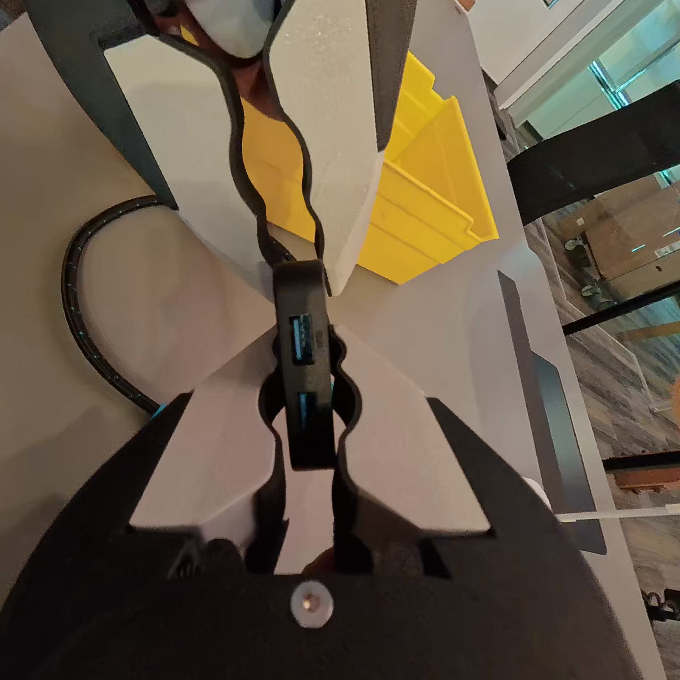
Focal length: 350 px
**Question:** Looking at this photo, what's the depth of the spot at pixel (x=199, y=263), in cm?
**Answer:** about 24.4 cm

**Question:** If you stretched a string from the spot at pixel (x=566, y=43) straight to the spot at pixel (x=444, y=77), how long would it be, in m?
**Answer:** about 4.593 m

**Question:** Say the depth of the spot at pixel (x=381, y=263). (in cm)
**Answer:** about 35.3 cm

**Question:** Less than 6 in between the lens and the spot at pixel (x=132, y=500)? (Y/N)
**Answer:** Y

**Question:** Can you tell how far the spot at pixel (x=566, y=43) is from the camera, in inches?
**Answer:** about 162.2 in

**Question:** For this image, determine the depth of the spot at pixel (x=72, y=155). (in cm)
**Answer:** about 21.7 cm

